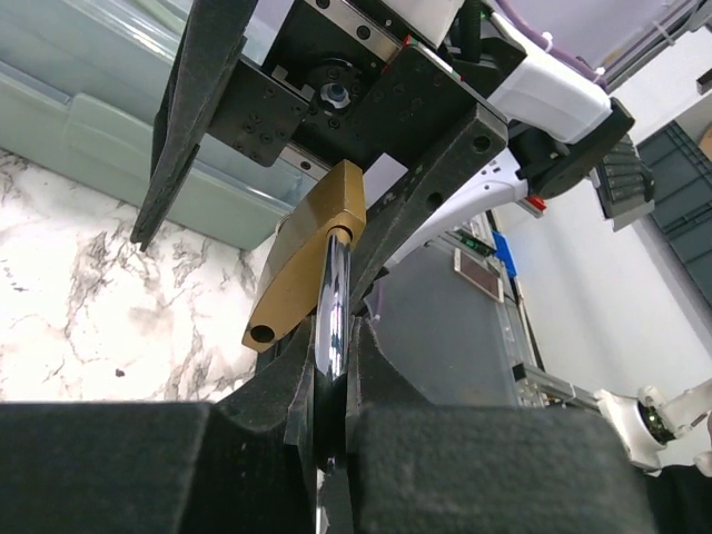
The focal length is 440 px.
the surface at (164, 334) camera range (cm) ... 47.7
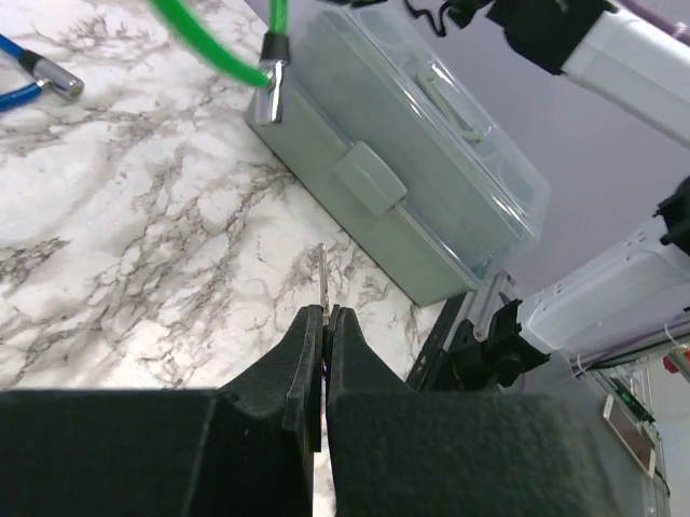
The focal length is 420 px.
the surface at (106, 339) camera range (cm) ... 37.8
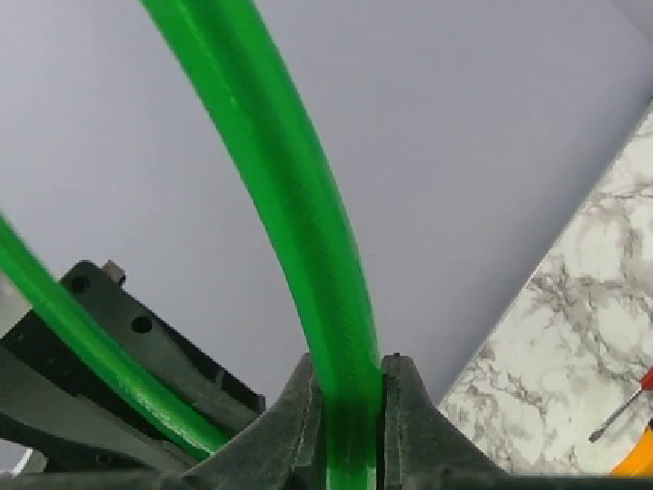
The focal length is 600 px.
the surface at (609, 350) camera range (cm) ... 60.1
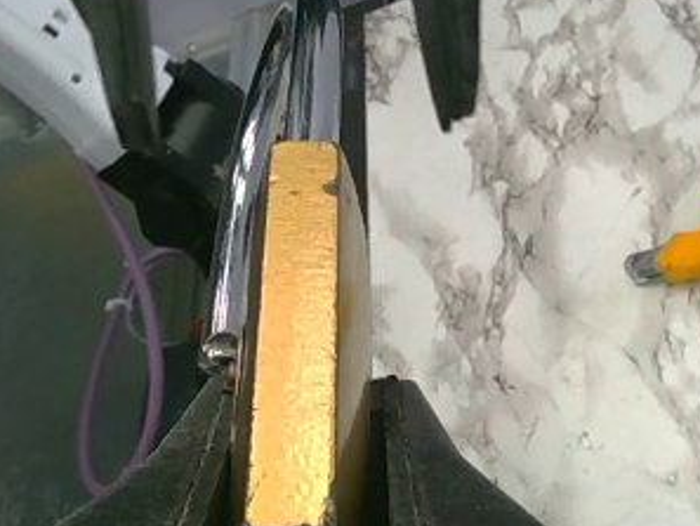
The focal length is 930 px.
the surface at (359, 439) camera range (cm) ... 9.6
